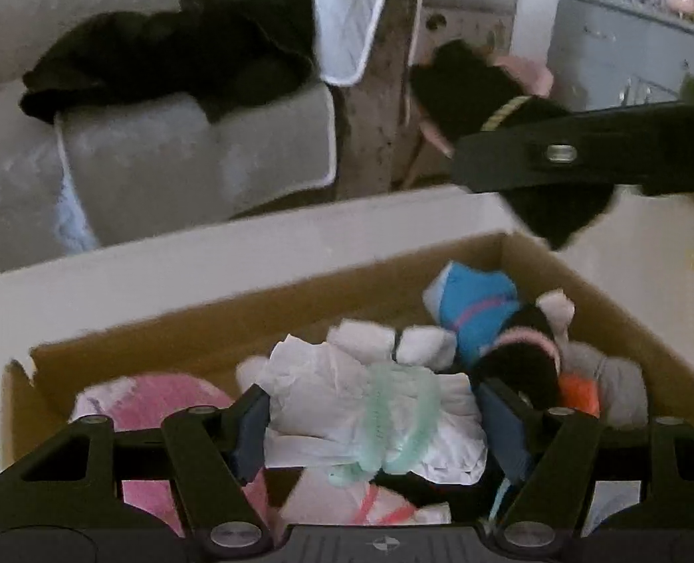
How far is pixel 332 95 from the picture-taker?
1.044 m

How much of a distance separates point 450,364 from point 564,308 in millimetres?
78

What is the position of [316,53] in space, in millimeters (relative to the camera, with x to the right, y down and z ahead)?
(-73, -493, 1007)

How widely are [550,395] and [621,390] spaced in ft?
0.267

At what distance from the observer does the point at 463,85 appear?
0.526 ft

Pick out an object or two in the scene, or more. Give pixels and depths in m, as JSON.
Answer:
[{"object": "open cardboard box", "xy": [653, 346], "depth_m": 0.245}]

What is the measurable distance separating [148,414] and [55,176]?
870 millimetres

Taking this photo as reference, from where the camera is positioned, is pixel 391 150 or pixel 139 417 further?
pixel 391 150

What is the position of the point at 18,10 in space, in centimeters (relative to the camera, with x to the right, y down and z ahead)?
(-92.9, -74.0, 101.5)

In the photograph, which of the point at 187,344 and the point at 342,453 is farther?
the point at 187,344

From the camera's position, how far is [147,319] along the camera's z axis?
0.246 m

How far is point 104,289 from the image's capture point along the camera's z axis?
340 millimetres

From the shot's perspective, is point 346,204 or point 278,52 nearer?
point 346,204

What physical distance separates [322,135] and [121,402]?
37.74 inches

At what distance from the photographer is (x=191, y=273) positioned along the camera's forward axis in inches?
14.24

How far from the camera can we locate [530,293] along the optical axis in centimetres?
32.1

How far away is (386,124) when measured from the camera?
3.806 feet

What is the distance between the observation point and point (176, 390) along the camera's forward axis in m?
0.184
